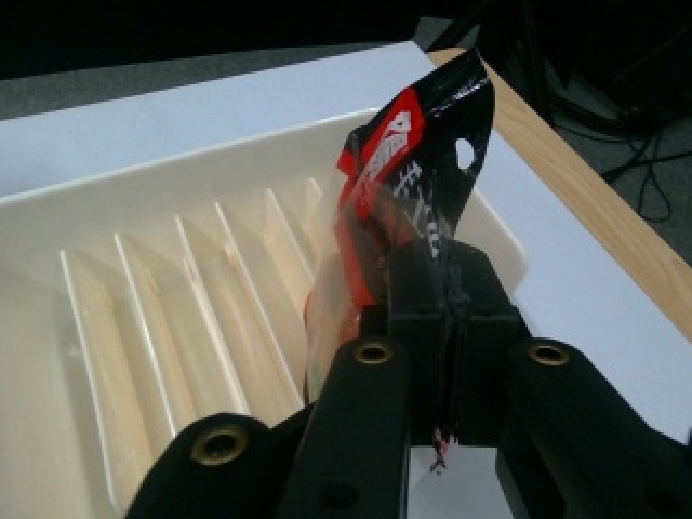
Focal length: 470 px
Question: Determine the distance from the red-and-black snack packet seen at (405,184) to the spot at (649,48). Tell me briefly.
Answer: Estimated: 1.417 meters.

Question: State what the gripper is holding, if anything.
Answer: A black and red plastic packet

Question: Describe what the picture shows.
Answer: A black gripper holds a black and red packet with a clear section over a cream-coloured plastic tray with divider ribs, which sits on a white table.

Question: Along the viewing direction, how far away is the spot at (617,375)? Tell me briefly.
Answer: I'd estimate 0.283 meters.

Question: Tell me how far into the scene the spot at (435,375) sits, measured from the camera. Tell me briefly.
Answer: The spot at (435,375) sits about 0.081 meters away.

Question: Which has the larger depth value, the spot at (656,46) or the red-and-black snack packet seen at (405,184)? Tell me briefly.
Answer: The spot at (656,46) is more distant.

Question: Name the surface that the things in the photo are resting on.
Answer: A white tabletop with a wood-look edge

